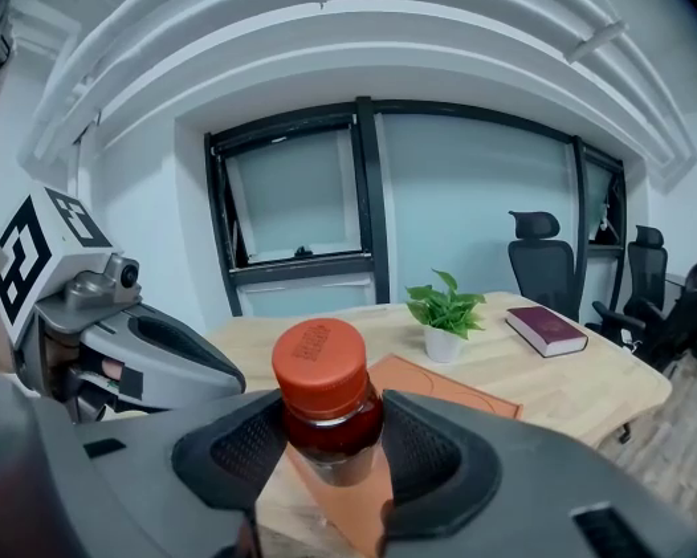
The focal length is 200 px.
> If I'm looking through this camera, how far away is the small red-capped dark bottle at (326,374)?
about 6.2 centimeters
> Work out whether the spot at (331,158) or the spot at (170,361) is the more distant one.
the spot at (331,158)
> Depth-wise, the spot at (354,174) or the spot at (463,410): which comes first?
the spot at (463,410)
